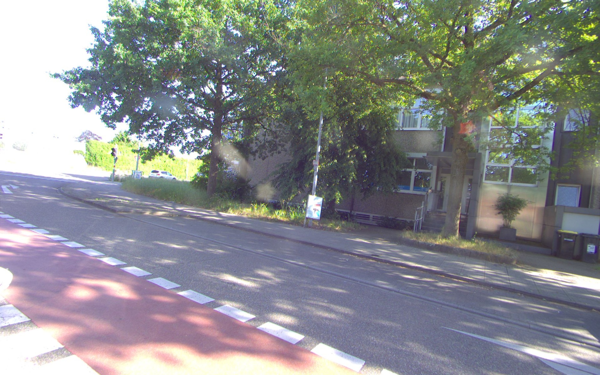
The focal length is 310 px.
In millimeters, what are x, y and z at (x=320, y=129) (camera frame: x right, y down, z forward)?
(750, -2526, 12200)

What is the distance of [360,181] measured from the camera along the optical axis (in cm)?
1568

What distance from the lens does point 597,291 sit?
23.1 ft

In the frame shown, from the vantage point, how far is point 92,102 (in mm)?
12911

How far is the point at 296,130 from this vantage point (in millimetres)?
13744

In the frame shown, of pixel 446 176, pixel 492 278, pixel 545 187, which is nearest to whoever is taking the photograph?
pixel 492 278

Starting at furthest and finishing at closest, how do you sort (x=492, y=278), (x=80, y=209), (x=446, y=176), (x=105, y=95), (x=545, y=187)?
(x=446, y=176) > (x=545, y=187) > (x=105, y=95) > (x=80, y=209) > (x=492, y=278)

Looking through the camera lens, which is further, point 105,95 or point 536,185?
point 536,185

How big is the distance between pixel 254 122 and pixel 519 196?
17.0m

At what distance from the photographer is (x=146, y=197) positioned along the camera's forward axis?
669 inches

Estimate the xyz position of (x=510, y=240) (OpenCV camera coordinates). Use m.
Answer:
(9.61, 1.96, 14.15)

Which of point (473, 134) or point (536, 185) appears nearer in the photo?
point (473, 134)

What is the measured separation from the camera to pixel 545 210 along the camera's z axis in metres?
15.3

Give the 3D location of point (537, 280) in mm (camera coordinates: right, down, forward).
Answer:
(5770, 1979, 7517)

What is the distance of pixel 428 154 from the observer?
49.7 feet

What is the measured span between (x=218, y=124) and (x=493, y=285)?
14212 mm

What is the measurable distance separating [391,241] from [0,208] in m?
12.1

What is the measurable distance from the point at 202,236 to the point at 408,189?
14102 millimetres

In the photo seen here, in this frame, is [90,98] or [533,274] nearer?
[533,274]

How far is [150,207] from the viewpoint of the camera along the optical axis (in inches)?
498

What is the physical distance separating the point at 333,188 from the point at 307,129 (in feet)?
9.04

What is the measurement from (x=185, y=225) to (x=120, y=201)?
5433 millimetres

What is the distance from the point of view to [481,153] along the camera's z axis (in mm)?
13999
